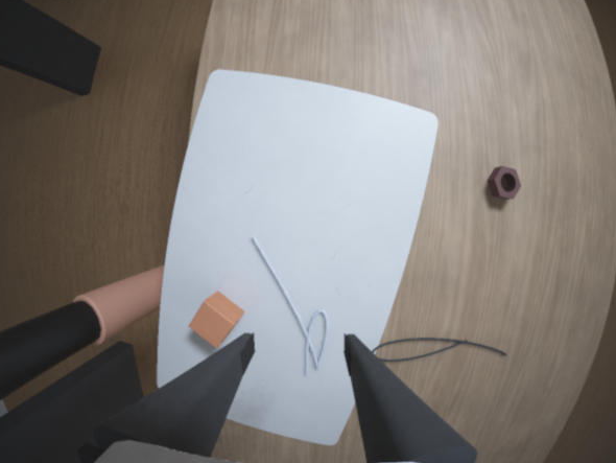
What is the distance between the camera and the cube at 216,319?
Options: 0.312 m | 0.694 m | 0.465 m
0.312 m
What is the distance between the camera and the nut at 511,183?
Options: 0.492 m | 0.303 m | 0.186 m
0.303 m
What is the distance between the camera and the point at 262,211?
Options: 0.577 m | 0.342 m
0.342 m
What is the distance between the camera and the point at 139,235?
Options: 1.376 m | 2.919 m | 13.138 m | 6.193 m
1.376 m
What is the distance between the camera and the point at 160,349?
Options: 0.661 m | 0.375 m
0.375 m
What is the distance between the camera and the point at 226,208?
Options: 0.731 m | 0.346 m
0.346 m
